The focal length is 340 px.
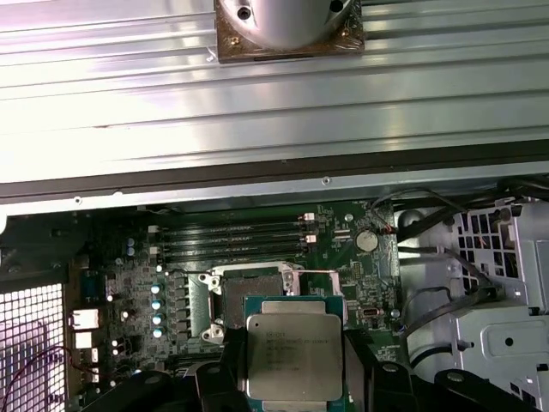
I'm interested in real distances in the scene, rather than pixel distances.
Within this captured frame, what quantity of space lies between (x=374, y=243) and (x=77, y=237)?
0.262m

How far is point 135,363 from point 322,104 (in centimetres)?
32.3

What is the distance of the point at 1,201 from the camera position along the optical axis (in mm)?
186

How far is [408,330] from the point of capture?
292 mm

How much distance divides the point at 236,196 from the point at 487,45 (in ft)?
1.180

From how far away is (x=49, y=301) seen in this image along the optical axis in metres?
0.278

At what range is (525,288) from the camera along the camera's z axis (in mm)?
245

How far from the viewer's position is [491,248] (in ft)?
0.919

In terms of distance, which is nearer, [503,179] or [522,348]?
[522,348]

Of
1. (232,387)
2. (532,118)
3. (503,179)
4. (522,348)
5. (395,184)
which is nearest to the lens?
(232,387)

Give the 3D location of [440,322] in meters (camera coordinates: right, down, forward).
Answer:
(0.165, 0.111, 0.334)

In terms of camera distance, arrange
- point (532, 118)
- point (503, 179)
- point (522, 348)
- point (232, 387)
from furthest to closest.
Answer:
1. point (532, 118)
2. point (503, 179)
3. point (522, 348)
4. point (232, 387)

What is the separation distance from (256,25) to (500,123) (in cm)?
27.8

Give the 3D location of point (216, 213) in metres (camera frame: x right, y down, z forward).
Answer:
(-0.057, 0.003, 0.334)

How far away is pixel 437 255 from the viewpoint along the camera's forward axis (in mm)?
340

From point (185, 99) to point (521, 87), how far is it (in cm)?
36.6

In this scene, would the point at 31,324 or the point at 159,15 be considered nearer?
the point at 31,324

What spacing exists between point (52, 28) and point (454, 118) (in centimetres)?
45.8

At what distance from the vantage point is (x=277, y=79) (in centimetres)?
37.1

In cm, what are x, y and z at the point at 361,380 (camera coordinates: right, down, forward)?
(3.0, 5.9, 11.6)

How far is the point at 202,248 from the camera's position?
13.01 inches

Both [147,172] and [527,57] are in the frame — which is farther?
[527,57]

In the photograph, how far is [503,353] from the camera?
0.785 feet
